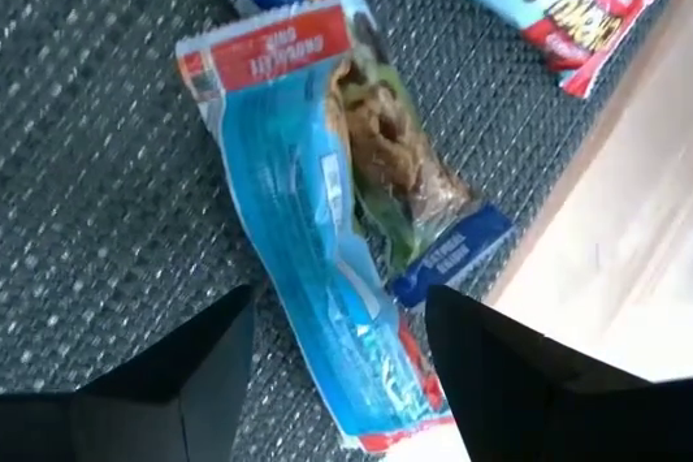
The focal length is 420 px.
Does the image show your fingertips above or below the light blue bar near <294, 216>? below
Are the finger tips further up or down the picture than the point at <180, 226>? down
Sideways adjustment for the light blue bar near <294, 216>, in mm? 12 mm to the left
